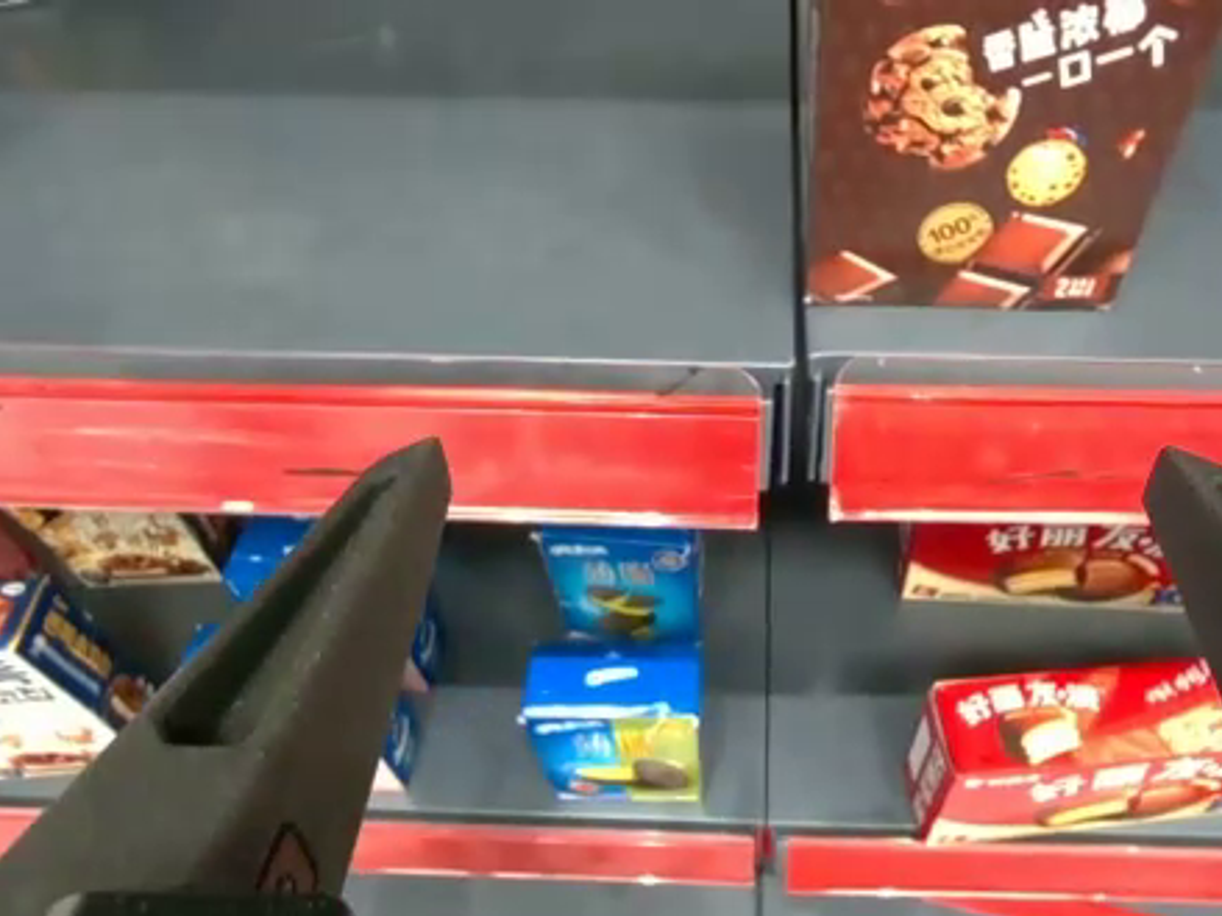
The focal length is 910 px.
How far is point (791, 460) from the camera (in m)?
0.278
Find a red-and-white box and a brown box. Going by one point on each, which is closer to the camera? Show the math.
Red-and-white box: pixel (1081, 747), depth ≈ 52.3 cm
Brown box: pixel (1000, 107), depth ≈ 22.0 cm
Compare the depths: 22.0 < 52.3
Closer to the camera: brown box
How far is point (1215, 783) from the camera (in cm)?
56.6
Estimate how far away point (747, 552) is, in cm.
73.2
